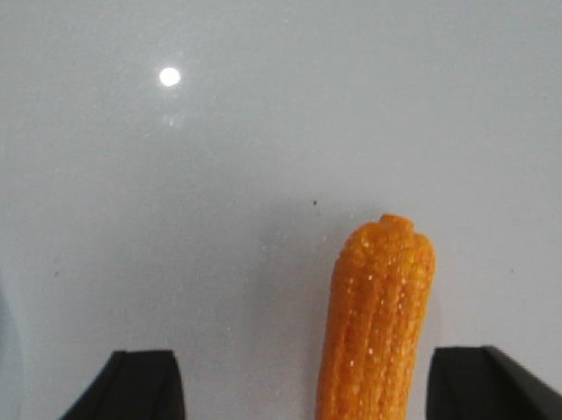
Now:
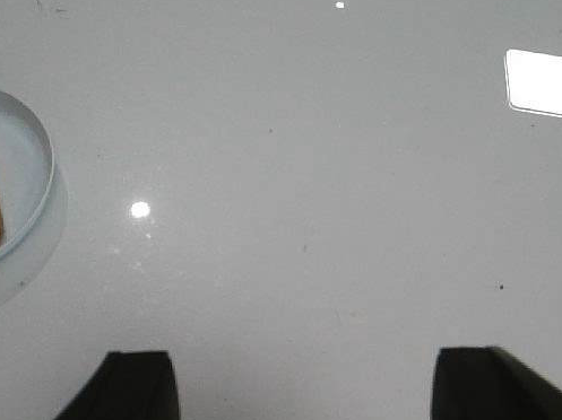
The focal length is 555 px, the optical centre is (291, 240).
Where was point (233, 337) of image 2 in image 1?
out of view
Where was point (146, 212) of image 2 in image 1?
hidden
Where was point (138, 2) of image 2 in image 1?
out of view
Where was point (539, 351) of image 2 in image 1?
out of view
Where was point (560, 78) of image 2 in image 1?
out of view
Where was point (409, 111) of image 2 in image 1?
[533, 141]
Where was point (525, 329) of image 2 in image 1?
out of view
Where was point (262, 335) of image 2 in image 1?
out of view
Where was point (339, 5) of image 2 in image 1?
out of view
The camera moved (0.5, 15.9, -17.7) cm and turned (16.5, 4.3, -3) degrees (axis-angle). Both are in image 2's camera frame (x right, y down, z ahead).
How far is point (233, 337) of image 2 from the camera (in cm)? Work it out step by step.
Match in image 1: out of view, so can't triangulate
Depth by eye ≈ 38.0 cm
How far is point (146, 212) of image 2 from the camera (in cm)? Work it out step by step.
Match in image 1: hidden, so can't triangulate
Depth by eye ≈ 42.1 cm
